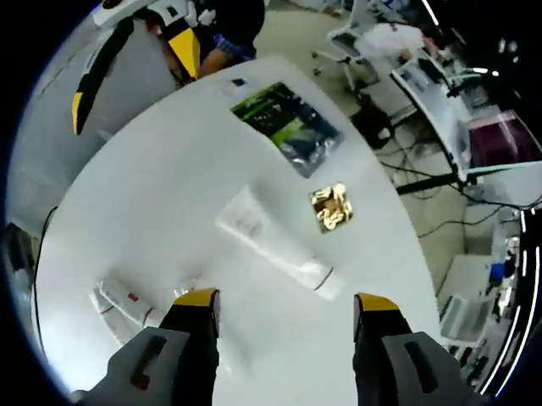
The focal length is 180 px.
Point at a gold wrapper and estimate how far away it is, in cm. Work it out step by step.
Position in the image: (332, 207)
Edges: (325, 188), (339, 224)
Apparent size = √((339 - 325)² + (224 - 188)²) = 39 px
True size ≈ 5.9 cm
Distance = focal length · true size / apparent size = 180 · 5.9 / 39 = 27.2 cm
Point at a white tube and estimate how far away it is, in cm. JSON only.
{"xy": [243, 217], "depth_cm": 22.2}
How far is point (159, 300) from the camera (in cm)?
17.5
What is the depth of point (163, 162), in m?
0.196
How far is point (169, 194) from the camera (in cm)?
19.6
